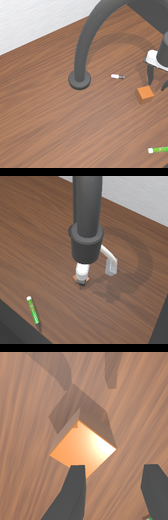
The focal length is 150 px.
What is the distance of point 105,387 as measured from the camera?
0.163m

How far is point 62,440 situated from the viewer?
0.460 feet

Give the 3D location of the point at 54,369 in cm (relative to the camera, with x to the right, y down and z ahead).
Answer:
(-2.9, -6.5, 15.8)

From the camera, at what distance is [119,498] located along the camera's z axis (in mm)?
234

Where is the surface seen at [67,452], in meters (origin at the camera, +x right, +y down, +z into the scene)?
(-0.015, 0.015, 0.145)

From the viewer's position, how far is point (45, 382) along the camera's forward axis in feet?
0.537

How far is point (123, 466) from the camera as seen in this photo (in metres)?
0.207

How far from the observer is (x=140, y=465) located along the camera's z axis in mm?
205

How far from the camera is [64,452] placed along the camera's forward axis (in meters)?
0.145

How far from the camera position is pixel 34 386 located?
0.166 m

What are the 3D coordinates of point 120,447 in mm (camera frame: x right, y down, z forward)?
(47, 15, 194)

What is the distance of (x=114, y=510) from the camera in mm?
245
